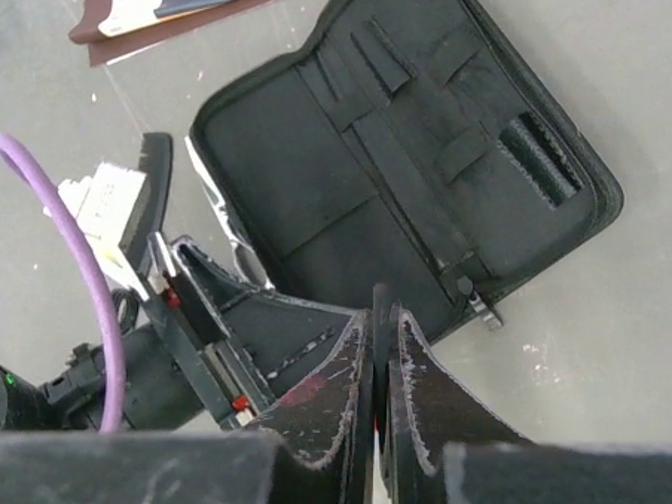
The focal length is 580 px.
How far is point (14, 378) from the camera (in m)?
0.23
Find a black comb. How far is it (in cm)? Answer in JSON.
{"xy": [541, 159], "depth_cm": 34.0}
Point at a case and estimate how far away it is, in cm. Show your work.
Position in the image: (298, 176)
Opposite edges: (263, 264), (524, 59)
Apparent size = √((524 − 263)² + (264 − 59)²) = 332 px
Physical size ≈ 21.7 cm
Distance = focal length × physical size / apparent size = 580 × 21.7 / 332 = 37.9 cm
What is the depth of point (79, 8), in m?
0.49
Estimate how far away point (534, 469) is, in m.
0.03
